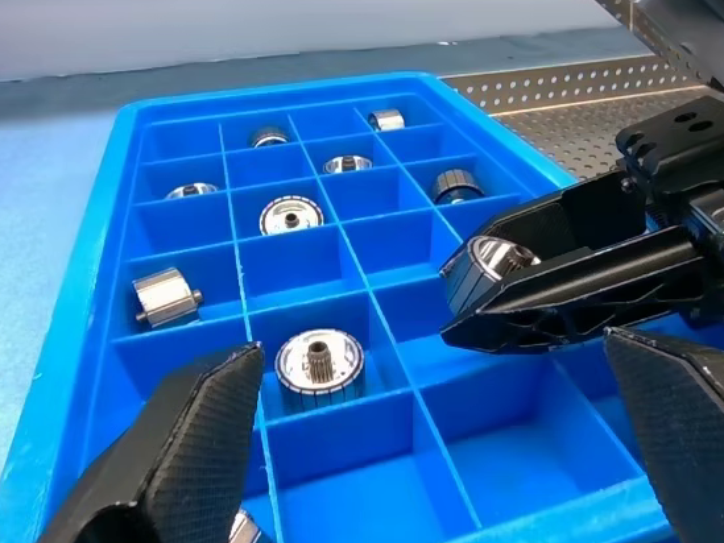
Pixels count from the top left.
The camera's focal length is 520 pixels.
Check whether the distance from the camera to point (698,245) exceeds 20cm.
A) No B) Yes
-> A)
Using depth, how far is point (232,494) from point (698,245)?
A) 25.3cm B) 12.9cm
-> B)
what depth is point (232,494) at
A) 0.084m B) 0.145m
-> A)
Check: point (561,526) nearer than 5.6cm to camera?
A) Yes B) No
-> B)
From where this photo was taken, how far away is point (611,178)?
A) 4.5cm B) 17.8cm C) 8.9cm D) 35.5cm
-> B)
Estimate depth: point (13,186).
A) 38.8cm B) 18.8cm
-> A)
